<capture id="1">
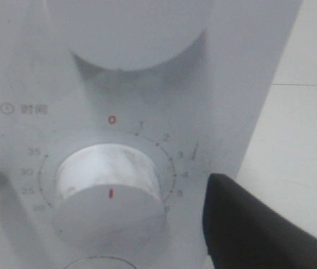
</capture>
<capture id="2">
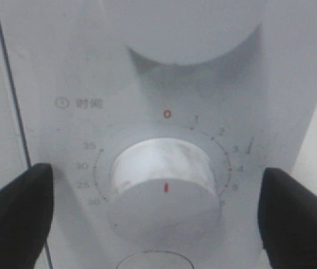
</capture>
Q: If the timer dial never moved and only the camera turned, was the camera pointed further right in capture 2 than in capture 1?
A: no
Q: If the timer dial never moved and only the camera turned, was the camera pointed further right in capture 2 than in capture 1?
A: no
